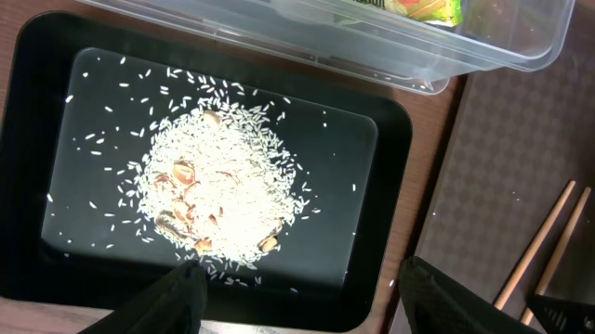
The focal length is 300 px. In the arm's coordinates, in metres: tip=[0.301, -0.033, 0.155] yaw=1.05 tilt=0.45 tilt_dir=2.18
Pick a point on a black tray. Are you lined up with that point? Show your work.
Black tray: at (85, 281)
Spot straight below the gripper: (259, 196)
Error right in the image: about -0.132 m
Error up in the image: about -0.062 m
Image right, in the arm's axes = (cos(yaw), sin(yaw)) = (cos(1.05), sin(1.05)) = (0.498, 0.867)
Image up, in the arm's axes = (-sin(yaw), cos(yaw)) = (-0.867, 0.498)
Move = error right * image right + error up * image up = -0.132 * (0.498, 0.867) + (-0.062) * (-0.867, 0.498) = (-0.012, -0.145) m
New position = tip + move = (0.301, -0.033) + (-0.012, -0.145) = (0.289, -0.178) m
Length of the move = sqrt((-0.012)^2 + (-0.145)^2) = 0.145 m
Lined up (within 0.02 m)? 0.145 >= 0.02, so no
